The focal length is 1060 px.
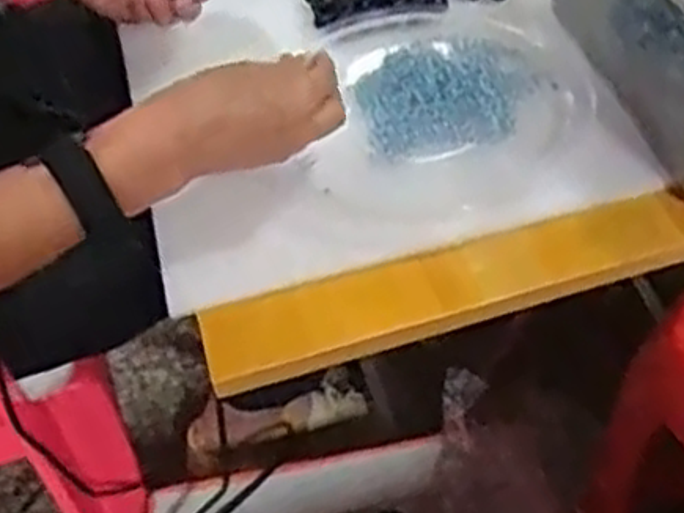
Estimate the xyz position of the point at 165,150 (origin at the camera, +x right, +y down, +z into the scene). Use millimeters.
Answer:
(-98, -60, 614)

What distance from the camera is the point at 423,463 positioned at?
3.077ft

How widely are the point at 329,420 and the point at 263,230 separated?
0.501 m

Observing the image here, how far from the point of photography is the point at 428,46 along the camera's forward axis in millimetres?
796

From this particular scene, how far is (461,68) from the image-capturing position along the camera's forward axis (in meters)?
0.772

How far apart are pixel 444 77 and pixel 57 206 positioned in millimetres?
300

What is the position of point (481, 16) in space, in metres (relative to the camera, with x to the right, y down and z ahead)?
(0.112, -0.192, 0.838)

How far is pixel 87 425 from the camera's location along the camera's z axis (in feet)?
2.877

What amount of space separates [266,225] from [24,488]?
65.9cm

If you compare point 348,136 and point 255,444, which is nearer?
point 348,136

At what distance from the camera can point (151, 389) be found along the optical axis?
1.298 m

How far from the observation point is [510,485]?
0.903 m

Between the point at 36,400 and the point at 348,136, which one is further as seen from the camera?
the point at 36,400

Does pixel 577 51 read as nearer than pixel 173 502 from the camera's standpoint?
Yes

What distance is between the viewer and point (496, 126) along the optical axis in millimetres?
730

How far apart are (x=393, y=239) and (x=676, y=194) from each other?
7.40 inches

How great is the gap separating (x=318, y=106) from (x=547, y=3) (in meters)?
0.277

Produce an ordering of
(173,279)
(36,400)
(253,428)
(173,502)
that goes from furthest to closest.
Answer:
(253,428) > (173,502) > (36,400) > (173,279)

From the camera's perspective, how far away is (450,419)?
940mm

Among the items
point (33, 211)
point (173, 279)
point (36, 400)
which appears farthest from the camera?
point (36, 400)

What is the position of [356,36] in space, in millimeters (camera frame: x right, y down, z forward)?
(11, -168, 814)

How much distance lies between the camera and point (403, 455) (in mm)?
945

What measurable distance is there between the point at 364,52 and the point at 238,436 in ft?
1.522
